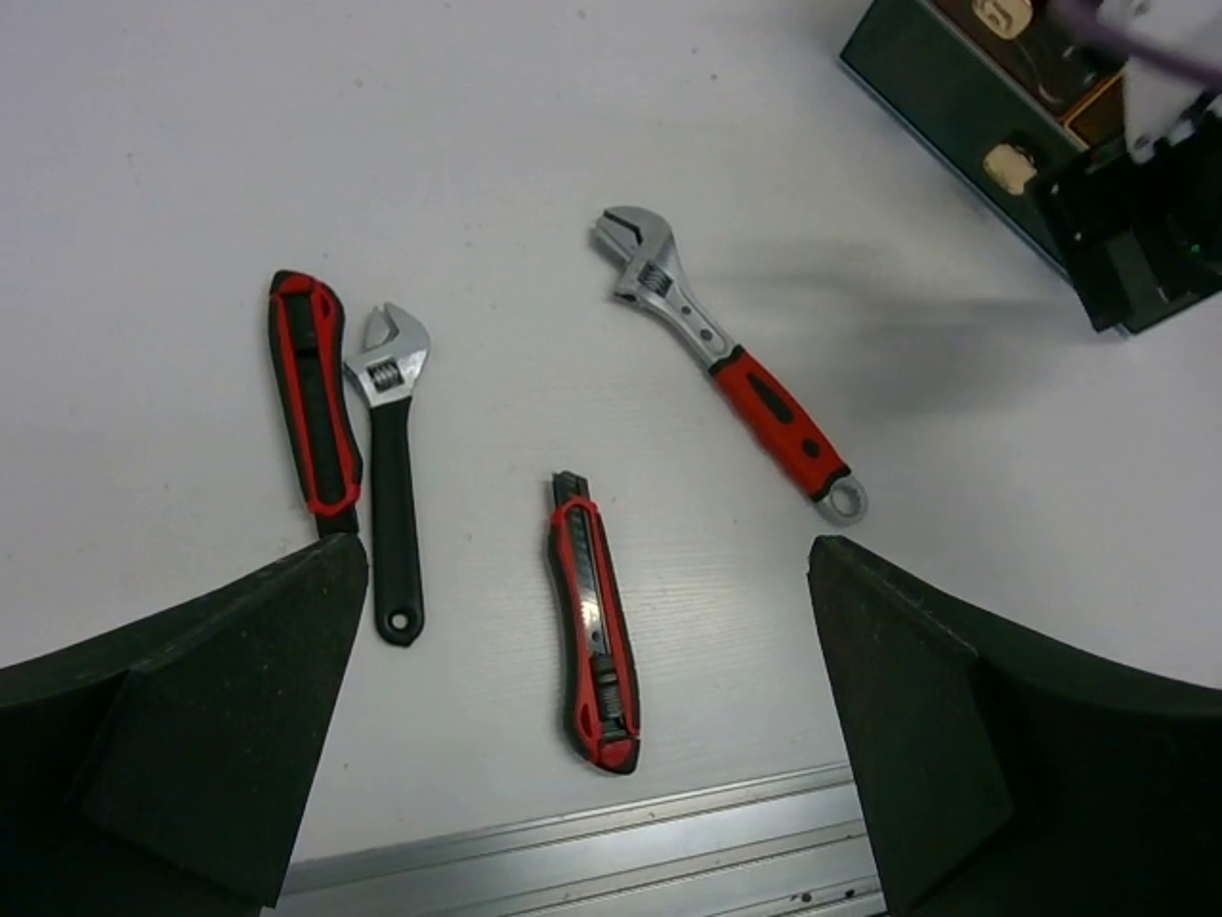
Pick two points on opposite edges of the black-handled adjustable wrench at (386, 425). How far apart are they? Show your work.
True size: about 18.3 cm
Edge pixels: (383, 636), (388, 304)
Apparent size = sqrt((388 - 383)^2 + (636 - 304)^2) = 332 px
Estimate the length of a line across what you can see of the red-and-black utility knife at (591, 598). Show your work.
True size: about 15.4 cm
Edge pixels: (580, 476), (607, 771)
Apparent size = sqrt((607 - 580)^2 + (771 - 476)^2) = 296 px
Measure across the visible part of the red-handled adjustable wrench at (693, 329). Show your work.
True size: about 24.4 cm
Edge pixels: (605, 211), (837, 522)
Apparent size = sqrt((837 - 605)^2 + (522 - 211)^2) = 388 px
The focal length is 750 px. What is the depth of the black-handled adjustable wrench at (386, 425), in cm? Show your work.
Distance from the camera = focal length * true size / apparent size = 750 * 18.3 / 332 = 41.3 cm
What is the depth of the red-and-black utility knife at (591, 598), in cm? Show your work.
Distance from the camera = focal length * true size / apparent size = 750 * 15.4 / 296 = 39.0 cm
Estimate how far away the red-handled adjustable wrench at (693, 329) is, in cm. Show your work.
Distance from the camera = focal length * true size / apparent size = 750 * 24.4 / 388 = 47.2 cm
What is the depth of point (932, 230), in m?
0.559
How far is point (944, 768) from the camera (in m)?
0.090
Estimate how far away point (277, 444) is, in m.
0.393
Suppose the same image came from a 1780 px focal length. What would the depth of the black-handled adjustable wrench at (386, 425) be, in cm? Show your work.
Distance from the camera = focal length * true size / apparent size = 1780 * 18.3 / 332 = 98.1 cm
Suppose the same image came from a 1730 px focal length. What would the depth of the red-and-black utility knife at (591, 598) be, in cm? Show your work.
Distance from the camera = focal length * true size / apparent size = 1730 * 15.4 / 296 = 90.0 cm
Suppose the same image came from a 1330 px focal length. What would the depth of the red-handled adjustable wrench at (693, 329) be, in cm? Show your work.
Distance from the camera = focal length * true size / apparent size = 1330 * 24.4 / 388 = 83.6 cm
